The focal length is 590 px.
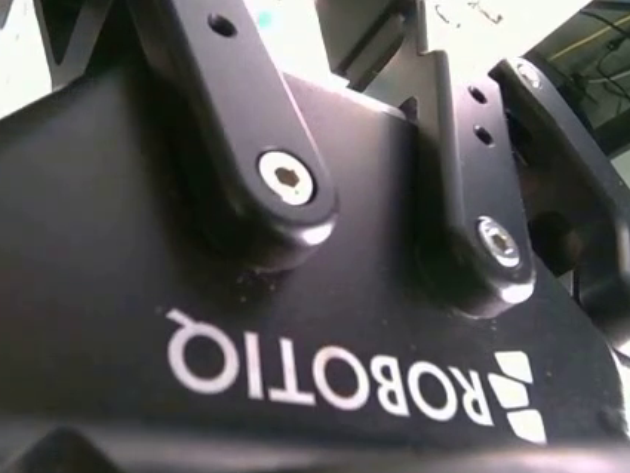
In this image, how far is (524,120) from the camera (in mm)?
142

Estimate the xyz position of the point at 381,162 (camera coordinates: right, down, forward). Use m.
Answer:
(0.011, -0.013, 0.102)

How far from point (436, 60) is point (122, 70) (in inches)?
2.56

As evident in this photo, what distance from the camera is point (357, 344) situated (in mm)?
78

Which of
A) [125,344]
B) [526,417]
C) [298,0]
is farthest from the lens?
[298,0]

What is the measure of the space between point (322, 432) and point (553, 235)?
3.42 inches

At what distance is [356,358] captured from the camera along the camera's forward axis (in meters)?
0.08

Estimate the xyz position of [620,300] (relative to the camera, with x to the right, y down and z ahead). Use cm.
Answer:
(5.6, 1.2, 11.5)

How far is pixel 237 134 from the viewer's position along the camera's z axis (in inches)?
2.95

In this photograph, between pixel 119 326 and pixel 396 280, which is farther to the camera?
pixel 396 280

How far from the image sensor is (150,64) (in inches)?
3.32

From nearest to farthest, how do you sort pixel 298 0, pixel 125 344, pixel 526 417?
pixel 125 344 → pixel 526 417 → pixel 298 0

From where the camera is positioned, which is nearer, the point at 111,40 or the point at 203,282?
the point at 203,282

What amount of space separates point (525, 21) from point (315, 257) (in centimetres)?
46.6

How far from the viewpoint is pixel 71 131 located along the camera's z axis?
0.237 feet

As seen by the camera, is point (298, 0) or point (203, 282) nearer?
point (203, 282)

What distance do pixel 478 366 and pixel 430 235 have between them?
0.067ft

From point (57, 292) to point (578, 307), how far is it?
0.296ft

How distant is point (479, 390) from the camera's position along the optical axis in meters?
0.09

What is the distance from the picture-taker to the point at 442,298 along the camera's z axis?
0.299 ft

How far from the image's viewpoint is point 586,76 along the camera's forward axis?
1.73 m

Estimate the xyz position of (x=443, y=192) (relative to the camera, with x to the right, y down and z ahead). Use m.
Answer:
(0.020, -0.007, 0.096)

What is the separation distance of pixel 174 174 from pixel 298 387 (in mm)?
32
